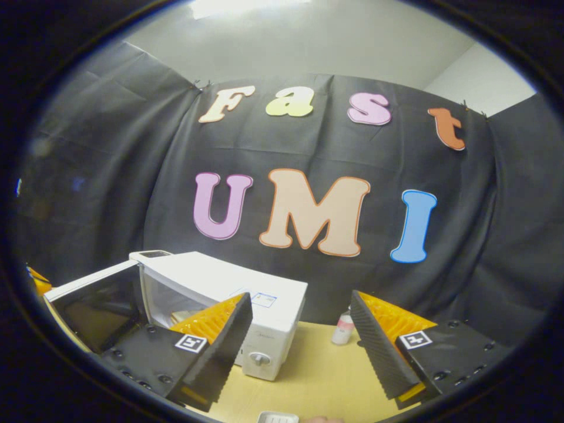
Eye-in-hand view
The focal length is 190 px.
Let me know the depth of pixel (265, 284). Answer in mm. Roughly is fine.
I'd estimate 463 mm.
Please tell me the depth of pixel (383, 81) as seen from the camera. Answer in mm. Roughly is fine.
Somewhere near 633 mm.
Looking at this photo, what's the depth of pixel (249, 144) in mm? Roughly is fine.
738 mm from the camera.
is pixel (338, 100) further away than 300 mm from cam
yes
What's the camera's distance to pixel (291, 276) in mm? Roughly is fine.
About 647 mm.
